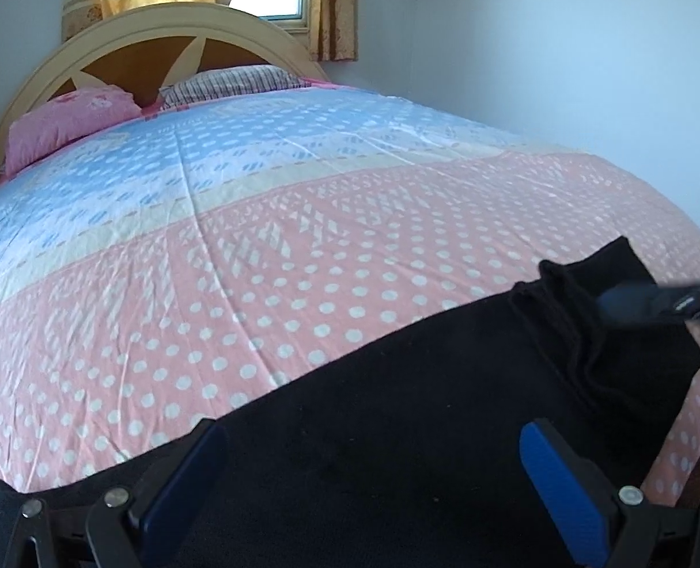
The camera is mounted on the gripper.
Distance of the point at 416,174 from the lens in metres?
0.427
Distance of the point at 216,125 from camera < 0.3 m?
no
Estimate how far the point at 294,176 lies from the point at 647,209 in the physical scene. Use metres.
0.521
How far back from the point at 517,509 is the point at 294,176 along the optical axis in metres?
0.310
